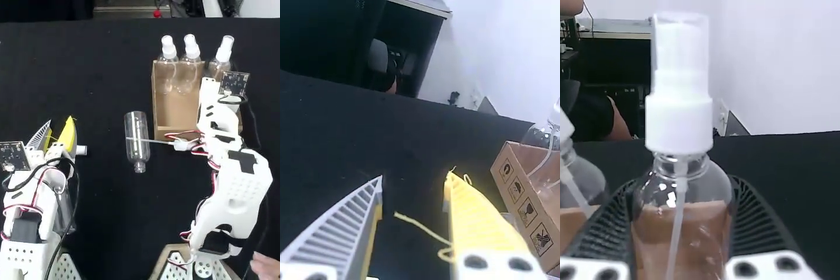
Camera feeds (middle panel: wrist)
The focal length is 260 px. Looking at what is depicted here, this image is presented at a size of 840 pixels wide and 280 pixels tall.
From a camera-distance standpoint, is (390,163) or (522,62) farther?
(522,62)

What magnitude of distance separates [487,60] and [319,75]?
1.140 meters

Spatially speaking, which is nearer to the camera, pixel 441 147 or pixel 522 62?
pixel 441 147

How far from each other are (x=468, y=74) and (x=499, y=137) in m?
1.384

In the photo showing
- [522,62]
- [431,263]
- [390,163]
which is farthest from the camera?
[522,62]

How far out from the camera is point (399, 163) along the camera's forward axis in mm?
372

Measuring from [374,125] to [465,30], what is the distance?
4.978 ft

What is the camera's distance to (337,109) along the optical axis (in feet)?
1.442

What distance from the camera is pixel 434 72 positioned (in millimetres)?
1839

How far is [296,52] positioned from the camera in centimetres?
67.9

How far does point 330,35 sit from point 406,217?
0.552 m

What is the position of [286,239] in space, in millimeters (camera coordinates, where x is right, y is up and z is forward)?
(-125, -93, 248)

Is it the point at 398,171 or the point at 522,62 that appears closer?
the point at 398,171

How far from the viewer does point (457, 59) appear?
181.2 centimetres

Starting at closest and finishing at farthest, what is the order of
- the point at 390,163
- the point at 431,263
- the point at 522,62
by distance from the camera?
1. the point at 431,263
2. the point at 390,163
3. the point at 522,62

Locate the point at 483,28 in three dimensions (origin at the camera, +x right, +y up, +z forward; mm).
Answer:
(397, 695, 1658)

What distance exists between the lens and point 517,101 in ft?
4.298

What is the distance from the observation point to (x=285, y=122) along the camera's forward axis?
0.380m

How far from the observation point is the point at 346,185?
315 mm

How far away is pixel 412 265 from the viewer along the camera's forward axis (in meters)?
0.258

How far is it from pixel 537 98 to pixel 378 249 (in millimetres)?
1114

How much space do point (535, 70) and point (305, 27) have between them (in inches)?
38.97

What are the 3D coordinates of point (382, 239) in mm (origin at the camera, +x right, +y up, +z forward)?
(-39, -102, 272)
